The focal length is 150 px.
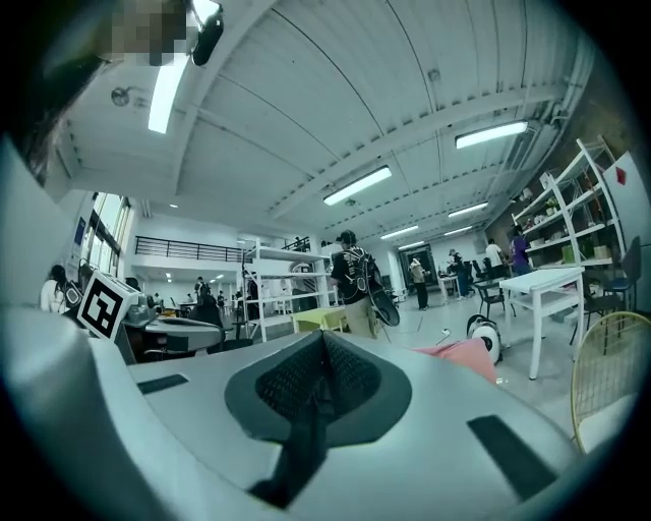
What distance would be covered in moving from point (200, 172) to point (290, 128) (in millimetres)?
1553

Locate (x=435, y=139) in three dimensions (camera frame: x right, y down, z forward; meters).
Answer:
(1.687, -1.816, 1.700)

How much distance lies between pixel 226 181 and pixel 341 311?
108.85 inches

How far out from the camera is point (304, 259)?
3.754 meters

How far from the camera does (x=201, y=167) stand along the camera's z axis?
1.735 meters

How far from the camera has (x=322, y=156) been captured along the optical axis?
2033 mm

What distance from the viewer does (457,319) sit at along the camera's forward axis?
95.91 inches

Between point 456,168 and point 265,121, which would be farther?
point 456,168

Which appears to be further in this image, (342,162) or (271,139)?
(342,162)

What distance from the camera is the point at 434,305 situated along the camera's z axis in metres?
4.006

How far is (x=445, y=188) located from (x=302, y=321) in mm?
4210

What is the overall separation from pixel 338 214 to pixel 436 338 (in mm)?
3464

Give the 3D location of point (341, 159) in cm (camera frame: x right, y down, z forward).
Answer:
(24.2, -153.0, 212.5)

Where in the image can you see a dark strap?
[296,449]

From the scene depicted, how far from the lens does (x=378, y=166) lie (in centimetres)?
233.3

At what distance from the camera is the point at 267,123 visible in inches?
54.84

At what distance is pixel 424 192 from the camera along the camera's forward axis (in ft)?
10.361

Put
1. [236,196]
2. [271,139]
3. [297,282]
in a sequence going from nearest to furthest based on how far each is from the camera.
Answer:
[271,139] → [236,196] → [297,282]
